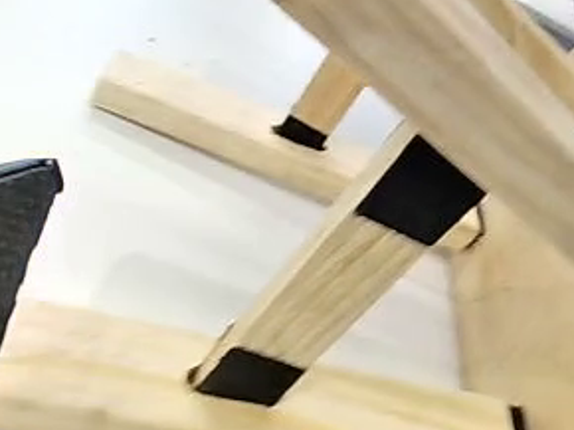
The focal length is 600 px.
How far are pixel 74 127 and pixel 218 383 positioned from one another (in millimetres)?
172

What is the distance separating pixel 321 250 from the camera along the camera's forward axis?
17.5 cm

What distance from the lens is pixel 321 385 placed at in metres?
0.230

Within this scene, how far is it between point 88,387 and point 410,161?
4.99 inches

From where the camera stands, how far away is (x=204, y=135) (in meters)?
0.334

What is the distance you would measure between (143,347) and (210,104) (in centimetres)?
15.9

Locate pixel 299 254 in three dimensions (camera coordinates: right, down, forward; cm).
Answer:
(0.4, 1.2, 18.2)

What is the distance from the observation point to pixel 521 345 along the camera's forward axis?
0.263 metres

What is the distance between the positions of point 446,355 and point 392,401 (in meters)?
0.072

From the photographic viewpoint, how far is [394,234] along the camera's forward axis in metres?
0.171

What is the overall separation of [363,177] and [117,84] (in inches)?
7.89

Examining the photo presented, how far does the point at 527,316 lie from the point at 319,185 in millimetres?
134

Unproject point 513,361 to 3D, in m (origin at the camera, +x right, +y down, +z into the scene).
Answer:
(0.101, 0.065, 0.265)

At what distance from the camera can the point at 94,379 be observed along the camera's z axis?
0.683 feet

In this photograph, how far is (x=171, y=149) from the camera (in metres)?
0.333

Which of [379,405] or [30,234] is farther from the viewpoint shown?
[379,405]

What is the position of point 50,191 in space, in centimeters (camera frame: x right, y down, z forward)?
(-3.7, -0.4, 10.2)

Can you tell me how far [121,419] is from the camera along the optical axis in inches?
8.02

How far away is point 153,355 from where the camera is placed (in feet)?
0.721
